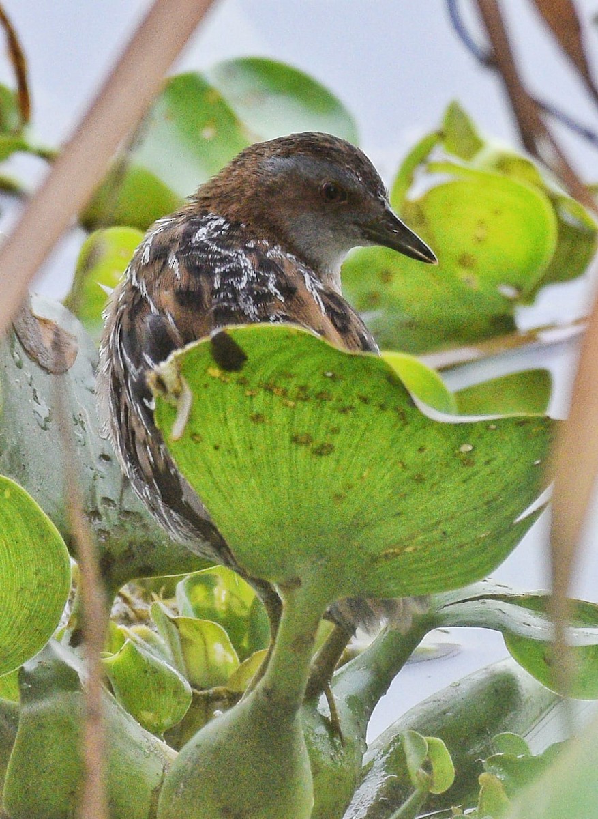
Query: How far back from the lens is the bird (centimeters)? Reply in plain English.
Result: Around 34.1 centimetres.
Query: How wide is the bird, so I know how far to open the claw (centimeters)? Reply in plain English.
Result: It measures about 5.9 centimetres.
